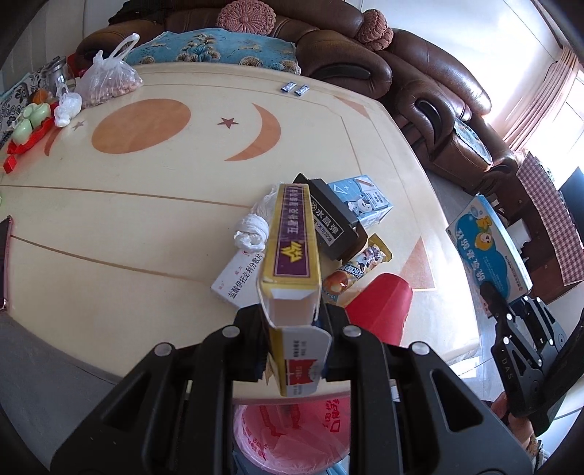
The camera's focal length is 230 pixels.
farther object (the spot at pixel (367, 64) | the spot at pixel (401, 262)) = The spot at pixel (367, 64)
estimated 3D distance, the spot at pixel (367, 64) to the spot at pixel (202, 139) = 38 inches
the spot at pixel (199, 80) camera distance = 17 inches
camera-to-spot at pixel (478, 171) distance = 49 inches
